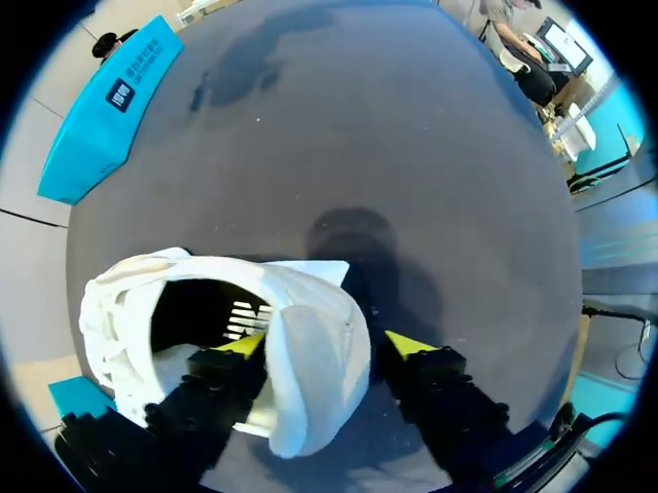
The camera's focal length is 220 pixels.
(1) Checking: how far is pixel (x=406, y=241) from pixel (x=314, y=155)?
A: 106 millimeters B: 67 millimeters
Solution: A
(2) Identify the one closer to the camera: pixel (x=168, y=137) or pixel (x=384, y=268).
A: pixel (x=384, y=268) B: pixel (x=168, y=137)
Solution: A
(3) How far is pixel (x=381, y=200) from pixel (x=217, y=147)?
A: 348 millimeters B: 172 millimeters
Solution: B
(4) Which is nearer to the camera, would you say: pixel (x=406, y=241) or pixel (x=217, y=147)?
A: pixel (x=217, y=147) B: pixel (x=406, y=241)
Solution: B
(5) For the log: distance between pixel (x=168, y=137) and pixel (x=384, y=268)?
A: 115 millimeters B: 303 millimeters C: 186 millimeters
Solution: B
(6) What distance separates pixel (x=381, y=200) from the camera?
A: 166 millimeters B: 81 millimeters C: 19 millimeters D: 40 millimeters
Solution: A
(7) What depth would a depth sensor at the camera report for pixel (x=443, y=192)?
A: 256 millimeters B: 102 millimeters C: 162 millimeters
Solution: C
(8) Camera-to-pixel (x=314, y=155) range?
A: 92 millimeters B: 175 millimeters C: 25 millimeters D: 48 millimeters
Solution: B
